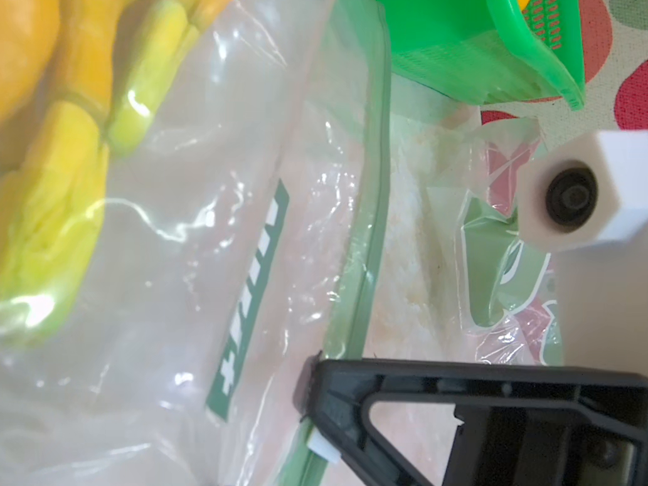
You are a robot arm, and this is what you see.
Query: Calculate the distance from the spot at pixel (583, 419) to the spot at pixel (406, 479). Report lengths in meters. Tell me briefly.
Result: I get 0.044 m.
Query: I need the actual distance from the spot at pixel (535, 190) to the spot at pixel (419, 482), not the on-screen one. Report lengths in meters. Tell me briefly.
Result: 0.096 m
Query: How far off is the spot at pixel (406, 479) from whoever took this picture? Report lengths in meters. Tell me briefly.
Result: 0.110 m from the camera.
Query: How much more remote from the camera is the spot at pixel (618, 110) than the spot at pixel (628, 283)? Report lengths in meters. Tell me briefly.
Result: by 0.431 m
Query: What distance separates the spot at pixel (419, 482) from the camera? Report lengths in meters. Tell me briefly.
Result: Approximately 0.109 m.
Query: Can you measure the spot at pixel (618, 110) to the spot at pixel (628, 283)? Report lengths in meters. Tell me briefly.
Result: About 0.510 m.
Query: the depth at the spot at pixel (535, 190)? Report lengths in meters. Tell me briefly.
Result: The camera is 0.158 m from the spot at pixel (535, 190).
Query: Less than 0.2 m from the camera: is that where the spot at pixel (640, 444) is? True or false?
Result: True.
